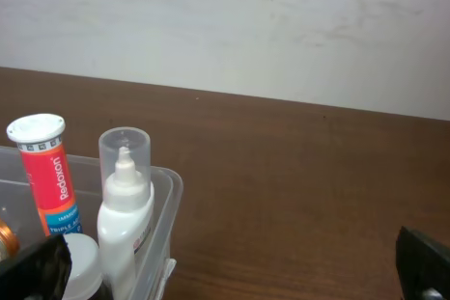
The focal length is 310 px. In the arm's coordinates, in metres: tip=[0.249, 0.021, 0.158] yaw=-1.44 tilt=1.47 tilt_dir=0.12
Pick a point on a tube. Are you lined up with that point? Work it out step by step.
Tube: pixel (44, 171)
Going straight down, the gripper lands: below the image
Offset right in the image ≈ -0.114 m
Offset up in the image ≈ 0.102 m
Image right, in the arm's axes = (cos(yaw), sin(yaw)) = (cos(-1.44), sin(-1.44)) = (0.130, -0.991)
Image up, in the arm's axes = (-sin(yaw), cos(yaw)) = (0.991, 0.130)
Move = offset right × image right + offset up × image up = -0.114 × (0.130, -0.991) + 0.102 × (0.991, 0.130) = (0.086, 0.126) m
New position = tip + move = (0.249, 0.021) + (0.086, 0.126) = (0.335, 0.147) m
Distance to move = √(0.086² + 0.126²) = 0.153 m
Lined up (within 0.02 m)? 0.153 ≥ 0.02, so no
